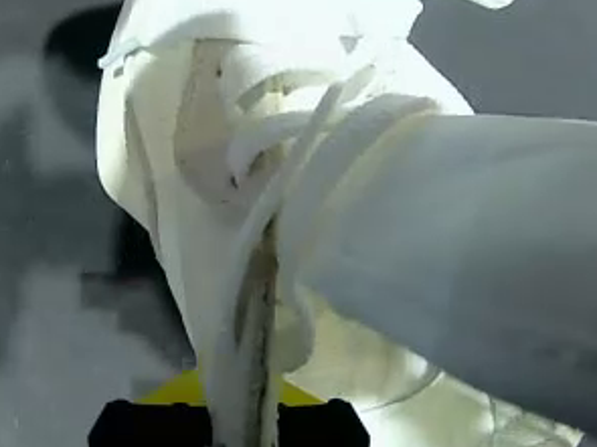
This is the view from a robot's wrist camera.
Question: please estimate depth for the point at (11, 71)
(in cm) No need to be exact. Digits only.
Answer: 17

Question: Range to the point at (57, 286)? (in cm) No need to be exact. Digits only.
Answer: 17

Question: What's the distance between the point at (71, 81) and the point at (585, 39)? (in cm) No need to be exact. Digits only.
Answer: 29

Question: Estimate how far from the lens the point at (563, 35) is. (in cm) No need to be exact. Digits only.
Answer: 20

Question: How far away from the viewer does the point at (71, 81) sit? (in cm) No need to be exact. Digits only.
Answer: 17

